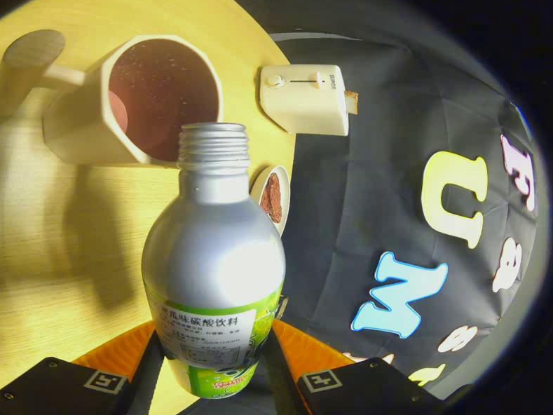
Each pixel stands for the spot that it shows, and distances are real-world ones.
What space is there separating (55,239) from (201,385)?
17.5 centimetres

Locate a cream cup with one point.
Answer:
(138, 103)

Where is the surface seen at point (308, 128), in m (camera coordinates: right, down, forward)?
(0.085, -0.216, 0.525)

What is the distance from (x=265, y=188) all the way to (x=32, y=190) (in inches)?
15.55

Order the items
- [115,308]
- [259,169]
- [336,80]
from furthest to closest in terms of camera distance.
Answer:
[259,169] → [336,80] → [115,308]

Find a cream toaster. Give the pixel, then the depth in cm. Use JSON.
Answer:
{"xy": [307, 99], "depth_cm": 39.2}

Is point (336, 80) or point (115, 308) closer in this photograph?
point (115, 308)

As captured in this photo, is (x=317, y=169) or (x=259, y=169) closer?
(x=259, y=169)

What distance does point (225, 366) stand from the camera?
0.090m

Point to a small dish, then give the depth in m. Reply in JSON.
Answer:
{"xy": [270, 197], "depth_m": 0.485}

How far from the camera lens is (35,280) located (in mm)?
98

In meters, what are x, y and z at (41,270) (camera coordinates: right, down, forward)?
(-0.187, 0.055, 0.106)

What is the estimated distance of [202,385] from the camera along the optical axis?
0.308ft

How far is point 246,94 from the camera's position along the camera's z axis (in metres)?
0.388

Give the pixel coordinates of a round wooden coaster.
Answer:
(33,48)

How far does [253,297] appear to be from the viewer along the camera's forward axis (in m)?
0.081

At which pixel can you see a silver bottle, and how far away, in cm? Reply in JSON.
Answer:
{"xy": [215, 256], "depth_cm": 7.5}

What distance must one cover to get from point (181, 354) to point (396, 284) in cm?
73.9

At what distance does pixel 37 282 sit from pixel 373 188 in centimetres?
78.2

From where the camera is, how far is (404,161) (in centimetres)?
65.3

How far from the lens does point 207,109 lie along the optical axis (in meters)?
0.140

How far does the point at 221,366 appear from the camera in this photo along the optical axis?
0.292ft
